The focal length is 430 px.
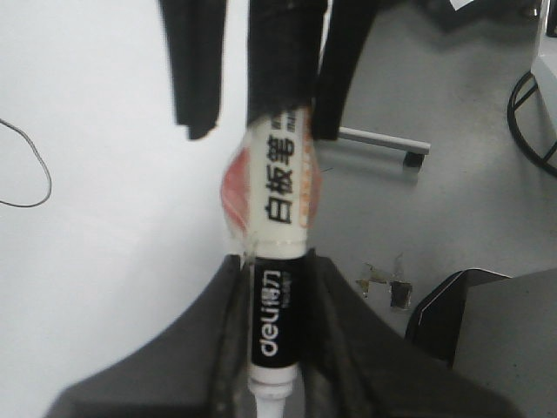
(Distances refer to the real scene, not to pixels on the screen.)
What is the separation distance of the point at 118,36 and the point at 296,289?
1.120ft

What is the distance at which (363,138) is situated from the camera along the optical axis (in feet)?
4.534

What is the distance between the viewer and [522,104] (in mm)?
1421

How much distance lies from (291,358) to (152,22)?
366 mm

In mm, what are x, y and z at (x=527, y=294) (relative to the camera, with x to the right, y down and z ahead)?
(366, 155, 633)

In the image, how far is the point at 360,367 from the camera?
0.067m

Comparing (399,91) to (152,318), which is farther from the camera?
(399,91)

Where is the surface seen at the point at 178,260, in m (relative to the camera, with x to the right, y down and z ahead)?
(-0.096, 0.068, 0.408)

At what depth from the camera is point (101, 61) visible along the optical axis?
366 millimetres

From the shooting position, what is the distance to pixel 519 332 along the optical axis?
62.4cm

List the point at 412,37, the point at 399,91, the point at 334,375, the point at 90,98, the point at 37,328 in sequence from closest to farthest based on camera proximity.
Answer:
the point at 334,375 < the point at 37,328 < the point at 90,98 < the point at 399,91 < the point at 412,37

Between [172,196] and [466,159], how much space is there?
1.163 meters

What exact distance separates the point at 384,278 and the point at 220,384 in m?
1.146

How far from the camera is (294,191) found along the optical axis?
0.351 feet

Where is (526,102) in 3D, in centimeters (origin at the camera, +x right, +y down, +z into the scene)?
(82.0, -28.9, 142.4)

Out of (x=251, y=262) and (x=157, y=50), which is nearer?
(x=251, y=262)

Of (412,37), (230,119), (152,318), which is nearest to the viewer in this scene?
(152,318)

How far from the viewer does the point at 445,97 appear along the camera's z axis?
58.83 inches

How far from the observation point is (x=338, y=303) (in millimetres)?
92

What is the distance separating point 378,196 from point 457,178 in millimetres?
248

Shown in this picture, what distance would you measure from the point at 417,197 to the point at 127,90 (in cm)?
106.0

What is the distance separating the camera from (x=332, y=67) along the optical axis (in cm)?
10.3
